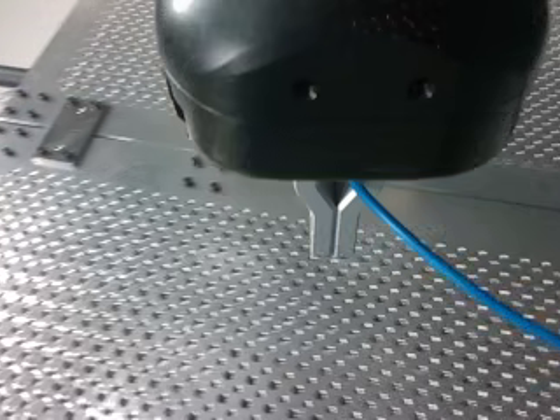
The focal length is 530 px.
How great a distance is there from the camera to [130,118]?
0.638 metres

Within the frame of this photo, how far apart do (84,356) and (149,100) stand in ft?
1.050

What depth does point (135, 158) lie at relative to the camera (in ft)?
1.972

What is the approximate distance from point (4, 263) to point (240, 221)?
0.234 metres

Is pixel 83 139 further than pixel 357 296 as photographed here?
Yes

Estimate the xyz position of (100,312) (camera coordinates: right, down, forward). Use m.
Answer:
(-0.166, 0.095, 0.494)

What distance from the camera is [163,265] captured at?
1.708 feet

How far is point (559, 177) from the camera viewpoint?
0.568 metres

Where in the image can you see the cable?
(475, 289)

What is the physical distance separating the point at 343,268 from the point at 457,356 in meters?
0.128

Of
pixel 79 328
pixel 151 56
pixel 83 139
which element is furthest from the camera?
pixel 151 56

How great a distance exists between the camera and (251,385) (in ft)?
1.471

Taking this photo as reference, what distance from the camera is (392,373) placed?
0.451 metres

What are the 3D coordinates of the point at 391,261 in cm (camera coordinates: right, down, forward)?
(10.8, 5.0, 51.4)

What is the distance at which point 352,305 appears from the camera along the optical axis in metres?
0.489

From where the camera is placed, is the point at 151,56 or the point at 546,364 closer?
the point at 546,364

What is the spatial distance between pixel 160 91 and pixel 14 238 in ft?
0.797

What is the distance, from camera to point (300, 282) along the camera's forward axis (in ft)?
1.661
